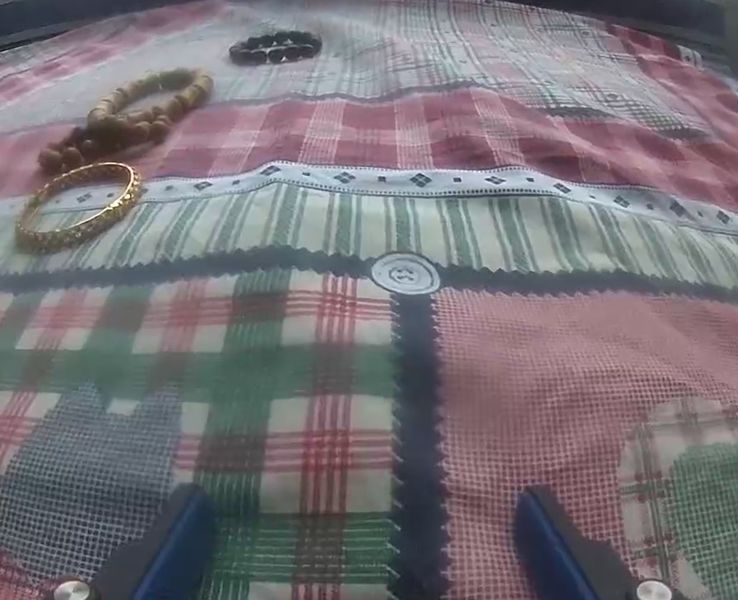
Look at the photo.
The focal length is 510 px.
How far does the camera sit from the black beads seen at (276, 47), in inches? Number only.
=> 15.4
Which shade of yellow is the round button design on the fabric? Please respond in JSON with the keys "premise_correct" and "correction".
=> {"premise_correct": false, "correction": "The round button design is not yellow; it is whitish grey."}
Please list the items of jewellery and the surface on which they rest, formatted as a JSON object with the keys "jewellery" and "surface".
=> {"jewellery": ["gold-coloured bangle", "tan and brown string of beads", "dark beaded bracelet"], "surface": "patchwork-patterned fabric"}
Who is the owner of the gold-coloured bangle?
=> The photo does not show who owns the bangle.
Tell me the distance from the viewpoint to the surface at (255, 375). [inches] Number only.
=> 5.4
